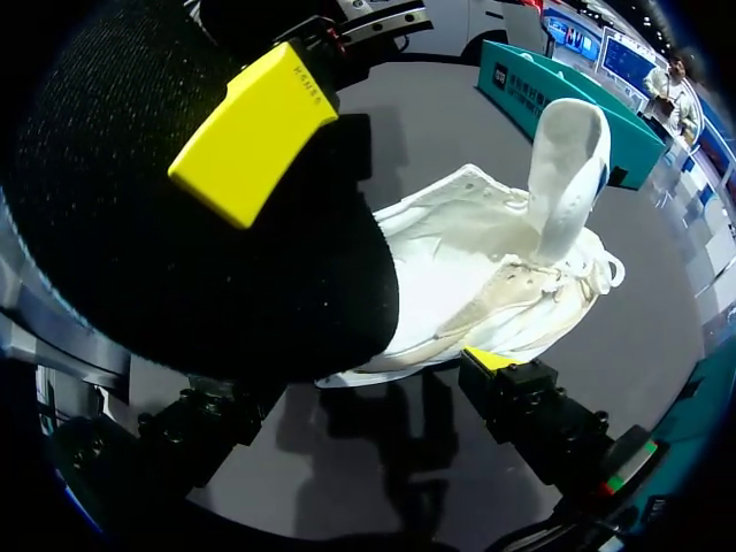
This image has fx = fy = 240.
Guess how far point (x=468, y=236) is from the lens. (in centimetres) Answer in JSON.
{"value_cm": 14.6}
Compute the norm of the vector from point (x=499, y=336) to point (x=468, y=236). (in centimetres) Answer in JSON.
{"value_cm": 6.5}
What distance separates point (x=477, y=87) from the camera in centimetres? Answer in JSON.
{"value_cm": 44.8}
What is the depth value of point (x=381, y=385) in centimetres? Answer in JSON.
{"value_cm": 16.9}
